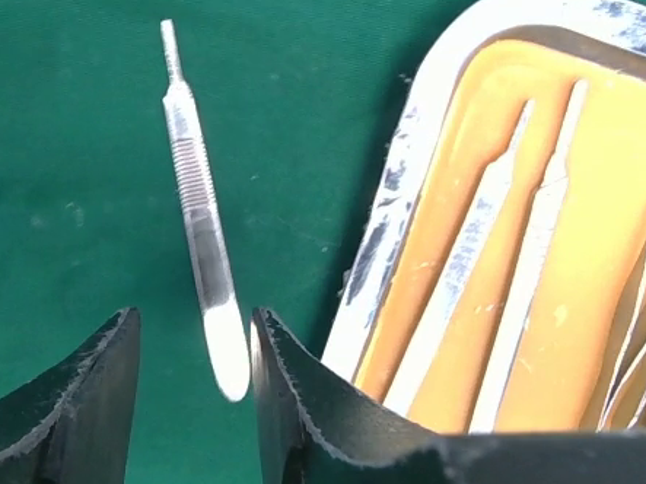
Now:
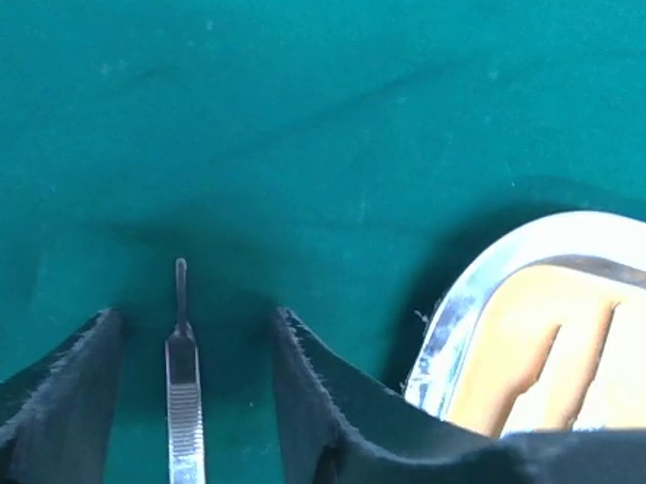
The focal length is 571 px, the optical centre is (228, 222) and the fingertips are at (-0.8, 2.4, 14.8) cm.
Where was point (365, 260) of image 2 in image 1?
[354, 35]
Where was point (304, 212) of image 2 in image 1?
out of view
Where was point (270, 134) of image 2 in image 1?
out of view
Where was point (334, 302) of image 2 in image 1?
[328, 75]
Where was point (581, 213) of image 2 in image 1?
out of view
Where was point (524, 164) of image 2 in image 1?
out of view
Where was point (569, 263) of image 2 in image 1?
[533, 35]
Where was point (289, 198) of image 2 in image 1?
out of view
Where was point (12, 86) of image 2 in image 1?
out of view
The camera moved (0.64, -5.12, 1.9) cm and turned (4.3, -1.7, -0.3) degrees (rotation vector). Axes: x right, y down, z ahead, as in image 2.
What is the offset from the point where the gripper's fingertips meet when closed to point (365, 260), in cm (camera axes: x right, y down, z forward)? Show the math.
Same point in image 1: (354, 35)
Lens distortion: small
Without the rotation = (354, 35) rotated by (-4.3, 1.7, 0.3) degrees = (370, 81)
Parallax in y = 81 − 260 = -179 px
Pixels from centre = 81 − 222 = -141 px
Depth = (focal length × move down − pixels from centre × move ahead) / parallax = (571 × (-5.12) − (-141) × 1.9) / (-179) = (-2923.52 − (-267.9)) / (-179) = -2655.62 / (-179) = 14.8 cm
Right of the camera = (x − centre x) × depth / focal length = (365 − 228) × 14.8 / 571 = 3.6 cm
Down from the camera = (y − centre y) × depth / focal length = (260 − 222) × 14.8 / 571 = 1.0 cm
From the fingertips = (right, down, depth) − fingertips = (3.6, 1.0, 14.8) − (-0.8, 2.4, 14.8) = (4.4, -1.4, 0.0) cm
Between the fingers? maybe
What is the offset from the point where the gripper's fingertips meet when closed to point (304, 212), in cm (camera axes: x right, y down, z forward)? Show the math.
Same point in image 1: out of view, so can't triangulate
Depth by eye ≈ 14.6 cm
Right of the camera = (x − centre x) × depth / focal length = (304 − 228) × 14.6 / 571 = 1.9 cm
Down from the camera = (y − centre y) × depth / focal length = (212 − 222) × 14.6 / 571 = -0.3 cm
From the fingertips = (right, down, depth) − fingertips = (1.9, -0.3, 14.6) − (-0.8, 2.4, 14.8) = (2.7, -2.7, -0.2) cm
Between the fingers? no
